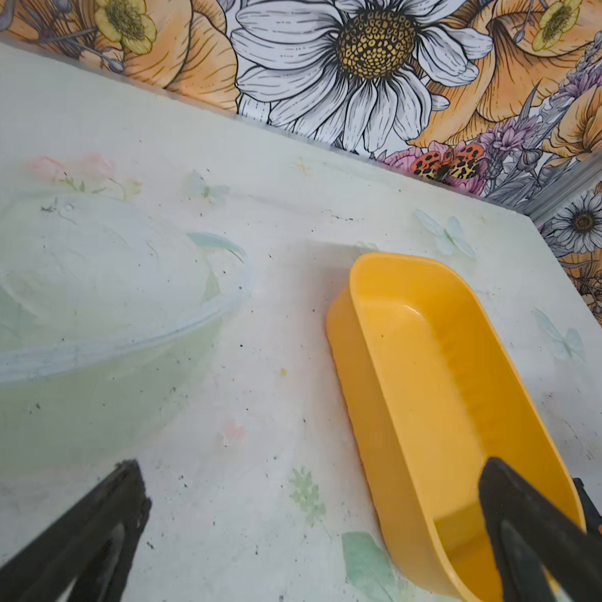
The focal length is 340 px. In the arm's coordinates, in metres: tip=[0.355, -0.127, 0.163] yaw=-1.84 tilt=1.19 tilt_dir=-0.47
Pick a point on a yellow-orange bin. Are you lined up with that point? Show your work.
Yellow-orange bin: pixel (439, 404)
Spot straight below the gripper: (196, 538)
Gap right in the picture: about 0.219 m
Gap up in the picture: about 0.112 m
Picture right, in the arm's axes = (cos(yaw), sin(yaw)) = (cos(-1.84), sin(-1.84)) = (-0.266, -0.964)
Picture up, in the arm's axes = (-sin(yaw), cos(yaw)) = (0.964, -0.266)
Move = gap right * picture right + gap up * picture up = 0.219 * (-0.266, -0.964) + 0.112 * (0.964, -0.266) = (0.050, -0.241) m
Goal = tip + move = (0.355, -0.127) + (0.050, -0.241) = (0.405, -0.368) m
Length of the move = sqrt(0.050^2 + (-0.241)^2) = 0.246 m
Lined up (within 0.02 m)? 0.246 >= 0.02, so no
